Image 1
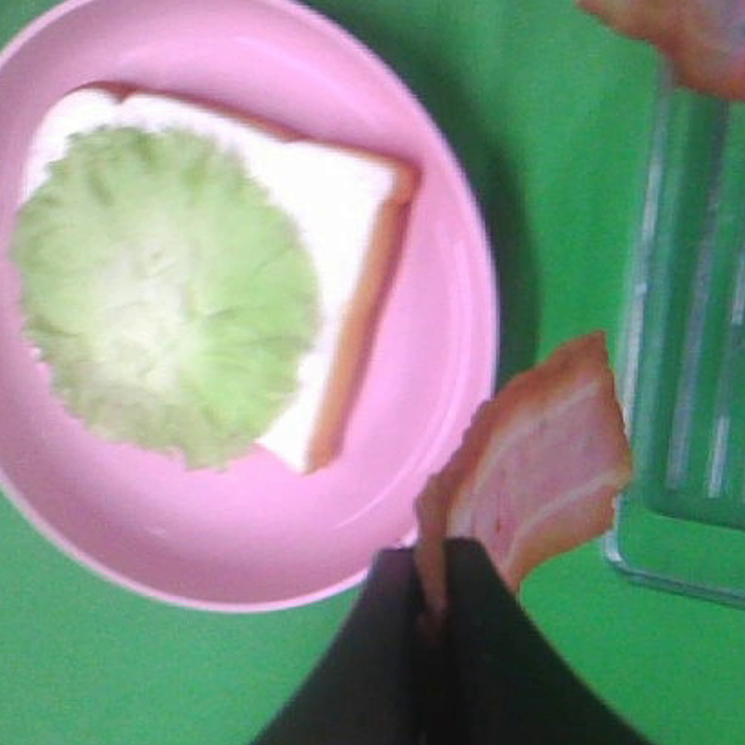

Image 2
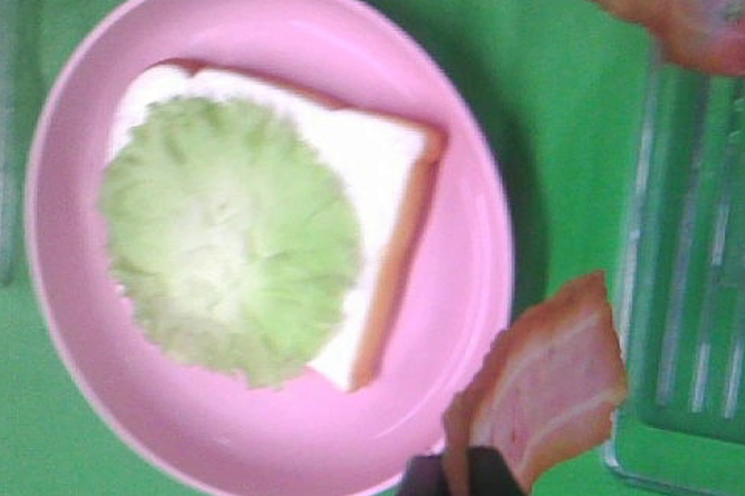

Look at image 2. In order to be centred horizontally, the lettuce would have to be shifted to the right.
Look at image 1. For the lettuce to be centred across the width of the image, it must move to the right.
